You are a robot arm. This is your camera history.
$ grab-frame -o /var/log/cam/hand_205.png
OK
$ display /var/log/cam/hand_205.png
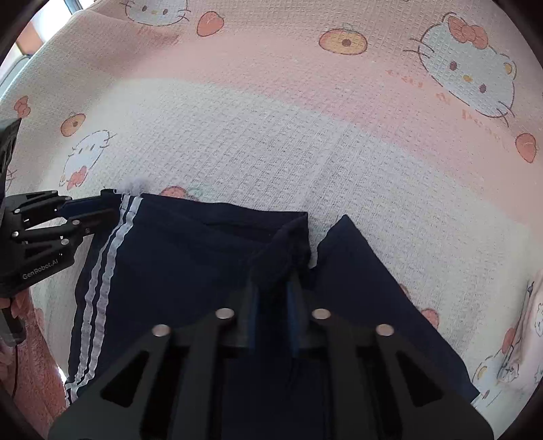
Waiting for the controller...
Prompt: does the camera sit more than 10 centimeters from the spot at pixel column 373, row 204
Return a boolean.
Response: true

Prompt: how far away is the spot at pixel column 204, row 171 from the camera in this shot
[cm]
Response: about 17.7 centimeters

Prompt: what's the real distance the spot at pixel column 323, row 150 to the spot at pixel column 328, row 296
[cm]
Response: about 12.3 centimeters

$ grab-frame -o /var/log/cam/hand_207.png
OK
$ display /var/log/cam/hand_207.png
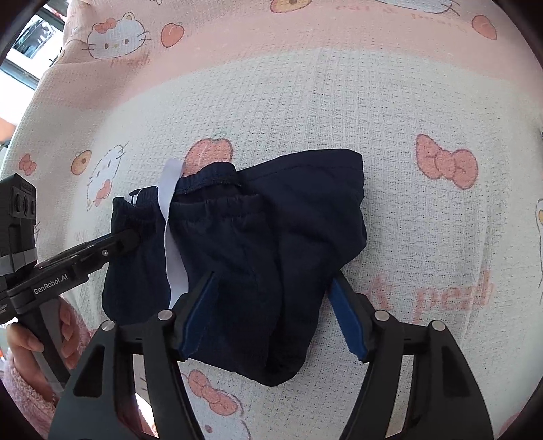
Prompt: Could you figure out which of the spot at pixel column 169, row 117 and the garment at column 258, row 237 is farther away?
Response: the spot at pixel column 169, row 117

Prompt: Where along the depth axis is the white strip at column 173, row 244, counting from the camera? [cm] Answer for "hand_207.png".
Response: about 12.9 centimeters

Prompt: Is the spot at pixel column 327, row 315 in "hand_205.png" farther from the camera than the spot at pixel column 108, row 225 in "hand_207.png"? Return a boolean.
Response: false

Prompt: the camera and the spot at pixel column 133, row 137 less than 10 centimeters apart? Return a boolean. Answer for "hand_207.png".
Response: false

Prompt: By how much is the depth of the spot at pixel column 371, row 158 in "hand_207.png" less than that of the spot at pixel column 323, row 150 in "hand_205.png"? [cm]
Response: 4.4 centimeters

